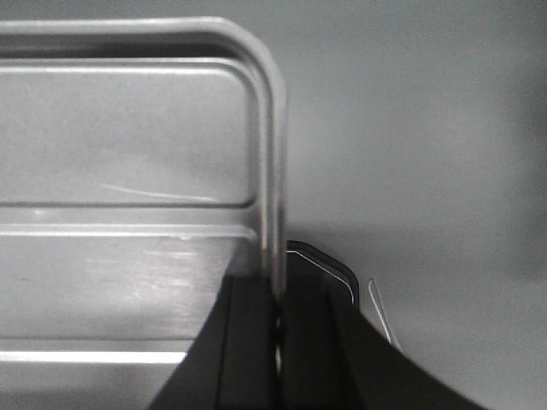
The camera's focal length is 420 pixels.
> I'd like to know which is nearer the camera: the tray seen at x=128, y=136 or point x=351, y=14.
The tray seen at x=128, y=136
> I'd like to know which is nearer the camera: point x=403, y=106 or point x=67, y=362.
Point x=67, y=362
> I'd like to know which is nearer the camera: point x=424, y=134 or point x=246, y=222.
Point x=246, y=222
